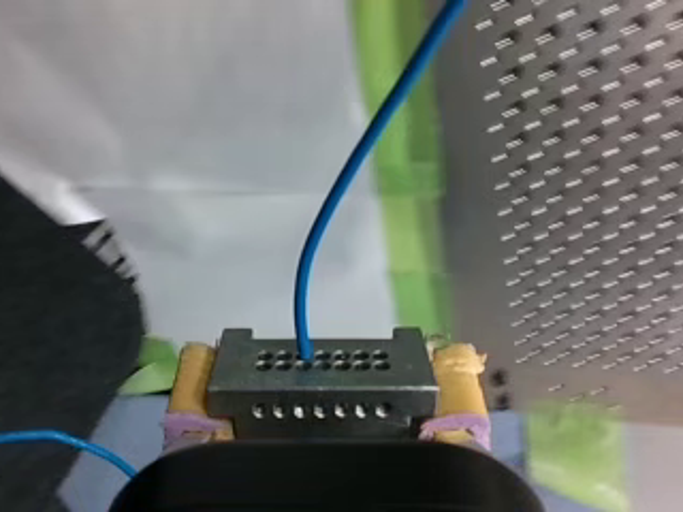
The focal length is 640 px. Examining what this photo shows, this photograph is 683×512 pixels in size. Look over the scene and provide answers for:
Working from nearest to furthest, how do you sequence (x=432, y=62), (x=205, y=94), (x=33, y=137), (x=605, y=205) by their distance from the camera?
(x=432, y=62) → (x=605, y=205) → (x=205, y=94) → (x=33, y=137)

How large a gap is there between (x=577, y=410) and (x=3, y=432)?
44.4cm

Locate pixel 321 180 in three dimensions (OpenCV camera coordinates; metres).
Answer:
(-0.014, -0.052, 0.439)

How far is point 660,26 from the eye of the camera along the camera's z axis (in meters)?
0.318

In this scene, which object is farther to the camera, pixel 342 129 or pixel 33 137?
pixel 33 137

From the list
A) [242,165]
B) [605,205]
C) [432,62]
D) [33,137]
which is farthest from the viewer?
[33,137]

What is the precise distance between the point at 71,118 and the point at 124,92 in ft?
0.207

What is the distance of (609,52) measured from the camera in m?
0.332

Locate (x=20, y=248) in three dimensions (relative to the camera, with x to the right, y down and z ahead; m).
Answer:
(-0.271, -0.006, 0.537)

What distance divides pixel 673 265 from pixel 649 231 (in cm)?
3.0

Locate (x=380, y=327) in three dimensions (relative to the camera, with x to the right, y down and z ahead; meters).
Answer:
(0.032, 0.058, 0.519)

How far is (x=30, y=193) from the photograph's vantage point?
56.0cm

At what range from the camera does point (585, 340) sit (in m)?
0.464

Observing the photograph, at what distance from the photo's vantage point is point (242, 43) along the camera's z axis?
1.287 ft

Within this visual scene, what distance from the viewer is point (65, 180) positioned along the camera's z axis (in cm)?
54.3

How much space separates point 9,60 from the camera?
46.1 centimetres

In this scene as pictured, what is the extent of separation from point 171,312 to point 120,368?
2.70 inches

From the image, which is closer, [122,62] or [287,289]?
[122,62]

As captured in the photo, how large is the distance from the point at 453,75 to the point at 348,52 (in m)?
0.061

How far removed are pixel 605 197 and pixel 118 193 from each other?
0.374 metres

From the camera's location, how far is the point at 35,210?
0.560 metres

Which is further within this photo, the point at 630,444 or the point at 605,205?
the point at 630,444

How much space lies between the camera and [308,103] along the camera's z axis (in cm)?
40.3
